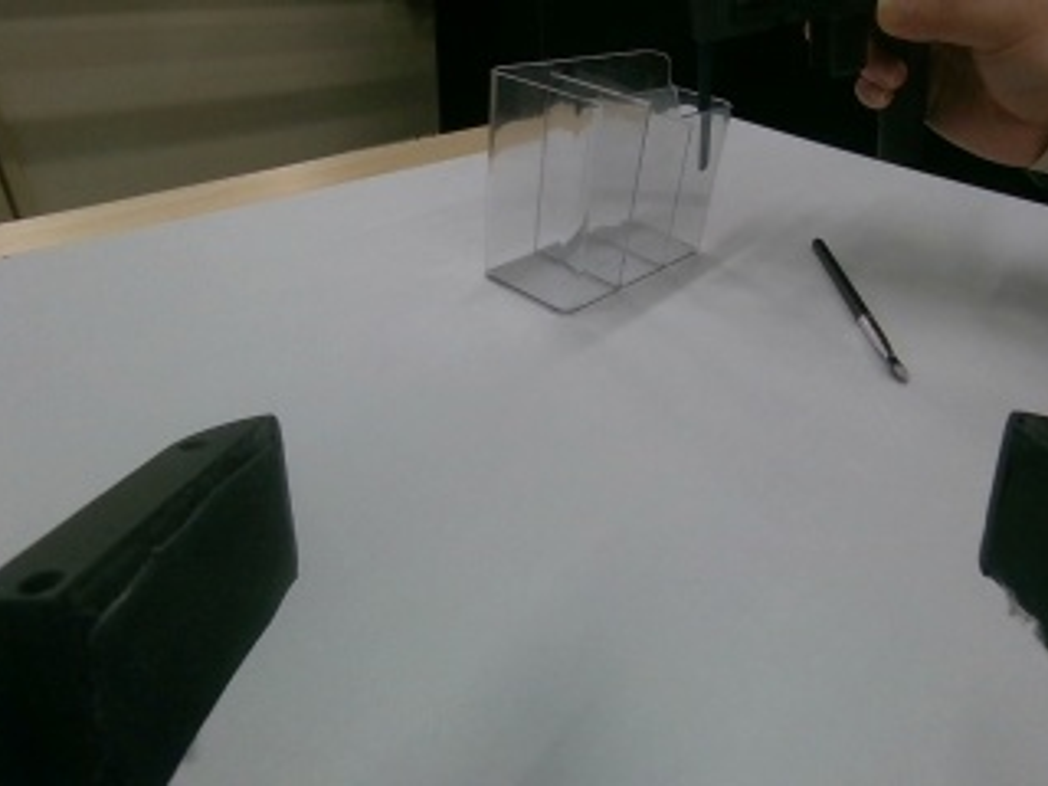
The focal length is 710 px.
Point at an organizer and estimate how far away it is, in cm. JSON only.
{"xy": [607, 139], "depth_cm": 30.4}
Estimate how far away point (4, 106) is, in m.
1.19
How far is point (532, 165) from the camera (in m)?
0.32
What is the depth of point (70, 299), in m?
0.31
